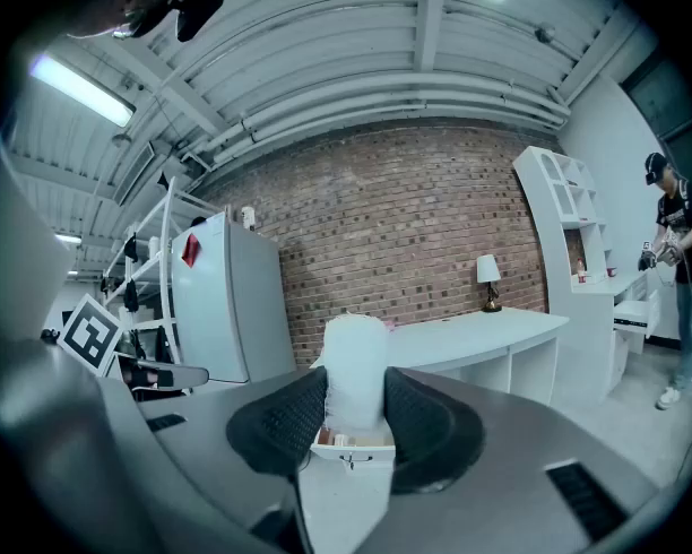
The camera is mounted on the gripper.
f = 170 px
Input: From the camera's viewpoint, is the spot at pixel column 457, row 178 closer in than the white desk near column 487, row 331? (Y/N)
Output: N
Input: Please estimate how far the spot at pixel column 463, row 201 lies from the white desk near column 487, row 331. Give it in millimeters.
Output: Approximately 1055 mm.
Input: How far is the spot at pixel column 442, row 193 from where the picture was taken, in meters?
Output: 1.201 m, roughly.
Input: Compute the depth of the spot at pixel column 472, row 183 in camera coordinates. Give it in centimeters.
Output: 115.9 cm from the camera.
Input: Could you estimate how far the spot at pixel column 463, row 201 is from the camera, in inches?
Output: Estimated at 45.9 in.
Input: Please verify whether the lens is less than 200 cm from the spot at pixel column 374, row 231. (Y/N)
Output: Y
